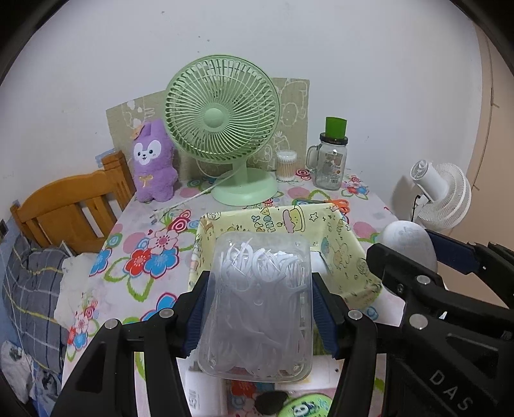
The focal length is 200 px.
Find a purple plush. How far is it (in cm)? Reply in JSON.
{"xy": [154, 163], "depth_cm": 43.3}
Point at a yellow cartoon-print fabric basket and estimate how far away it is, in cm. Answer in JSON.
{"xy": [350, 253], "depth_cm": 22.6}
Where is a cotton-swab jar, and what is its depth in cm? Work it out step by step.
Location: (285, 165)
Opposite edges: (275, 165), (295, 166)
Apparent size = sqrt((295 - 275)^2 + (166 - 165)^2) = 20 px
Actual size: about 5.4 cm
Depth = focal length * actual size / apparent size = 200 * 5.4 / 20 = 54.0 cm
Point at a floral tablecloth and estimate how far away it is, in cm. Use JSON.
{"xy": [144, 256], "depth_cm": 33.8}
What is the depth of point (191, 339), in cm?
7.0
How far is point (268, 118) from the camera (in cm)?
30.8
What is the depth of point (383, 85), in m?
0.427
